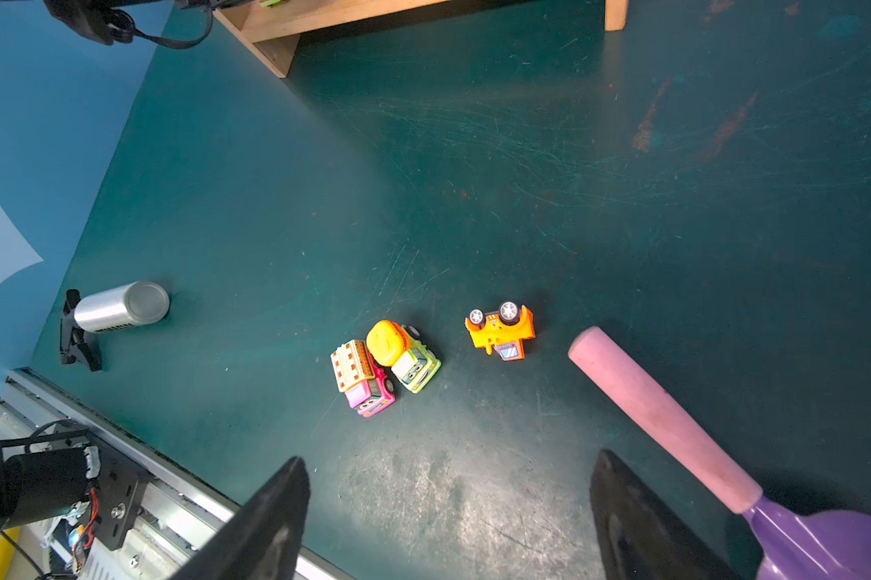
Would the test x > width / 2 evaluate to true for the pink handle?
Answer: yes
Which sideways error, left or right from the camera's view, does the gripper have when the pink truck is the reference?
Answer: right
From the viewpoint of someone looking out from the camera, is the pink handle on their left or right?
Answer: right
